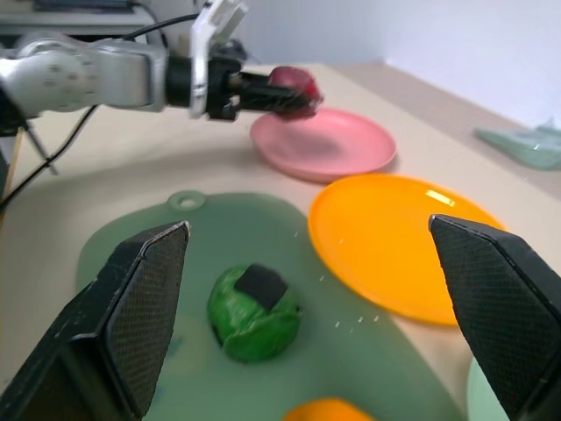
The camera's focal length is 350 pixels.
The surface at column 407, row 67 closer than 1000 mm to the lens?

yes

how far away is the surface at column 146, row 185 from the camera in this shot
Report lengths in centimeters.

37.7 cm

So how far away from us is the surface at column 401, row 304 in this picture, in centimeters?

26.0 cm

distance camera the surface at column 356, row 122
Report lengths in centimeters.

51.2 cm

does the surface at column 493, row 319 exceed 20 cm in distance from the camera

no

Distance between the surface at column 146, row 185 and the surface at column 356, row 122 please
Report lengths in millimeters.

311 mm

